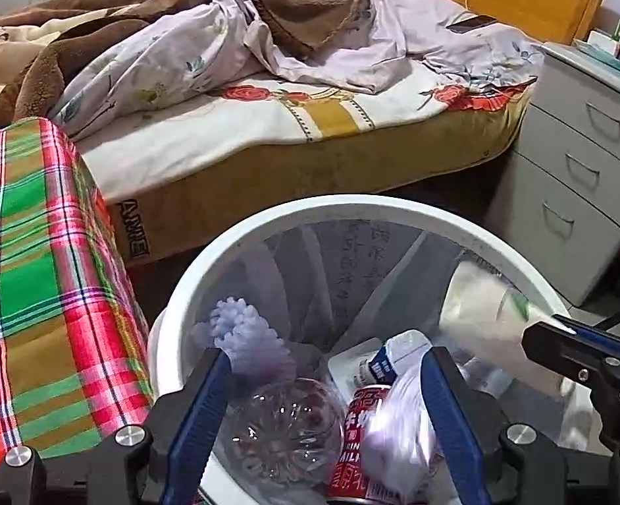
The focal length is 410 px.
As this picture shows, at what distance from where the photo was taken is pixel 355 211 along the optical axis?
286mm

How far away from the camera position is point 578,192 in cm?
81.1

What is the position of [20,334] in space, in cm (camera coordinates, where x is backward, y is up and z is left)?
(-18.2, -4.6, 16.4)

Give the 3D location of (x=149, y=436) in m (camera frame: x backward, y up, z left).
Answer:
(-0.074, -0.038, 0.034)

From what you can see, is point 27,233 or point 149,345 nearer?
point 149,345

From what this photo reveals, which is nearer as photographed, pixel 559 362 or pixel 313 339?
pixel 559 362

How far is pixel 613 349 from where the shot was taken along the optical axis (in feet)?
0.427

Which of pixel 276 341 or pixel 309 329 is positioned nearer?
pixel 276 341

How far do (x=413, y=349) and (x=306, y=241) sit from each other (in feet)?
0.358

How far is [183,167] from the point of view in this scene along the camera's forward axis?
0.545 meters

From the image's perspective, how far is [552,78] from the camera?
76.0 centimetres

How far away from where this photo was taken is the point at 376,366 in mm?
270

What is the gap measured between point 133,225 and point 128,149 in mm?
111

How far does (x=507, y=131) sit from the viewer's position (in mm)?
876

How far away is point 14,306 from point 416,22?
3.920 feet

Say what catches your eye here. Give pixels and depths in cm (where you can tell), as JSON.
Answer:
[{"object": "grey drawer chest", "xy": [590, 156], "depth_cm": 75.4}, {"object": "big bed", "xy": [267, 78], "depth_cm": 77.9}, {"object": "red can", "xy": [351, 454]}, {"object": "clear plastic bottle", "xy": [282, 427]}, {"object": "white trash bin", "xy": [216, 263], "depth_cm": 23.0}]

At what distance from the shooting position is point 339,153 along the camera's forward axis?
2.204 ft

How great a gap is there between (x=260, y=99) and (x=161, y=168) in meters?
0.239
